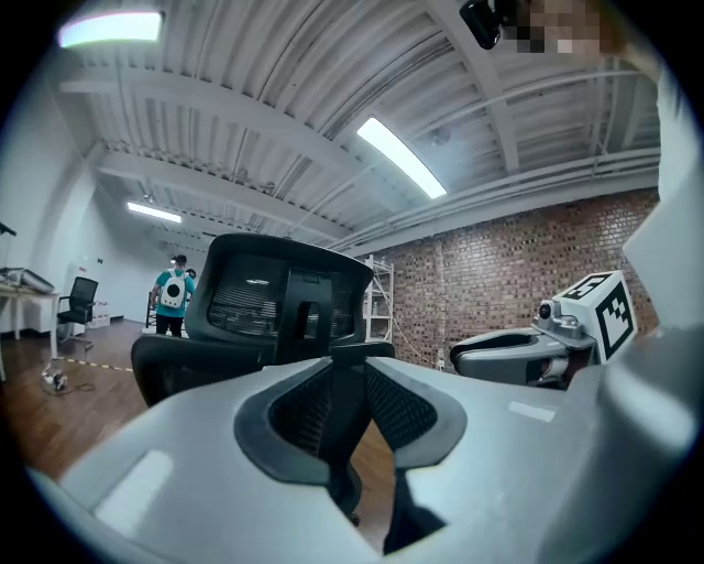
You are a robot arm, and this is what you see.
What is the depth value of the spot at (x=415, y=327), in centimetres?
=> 253.5 cm
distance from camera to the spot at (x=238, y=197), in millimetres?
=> 2264 mm
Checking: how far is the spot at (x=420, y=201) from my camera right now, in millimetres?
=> 2594 mm
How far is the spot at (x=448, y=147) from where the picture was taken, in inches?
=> 58.8 in
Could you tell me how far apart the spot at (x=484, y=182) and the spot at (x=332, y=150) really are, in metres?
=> 2.191 m
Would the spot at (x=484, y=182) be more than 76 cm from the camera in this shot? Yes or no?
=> yes
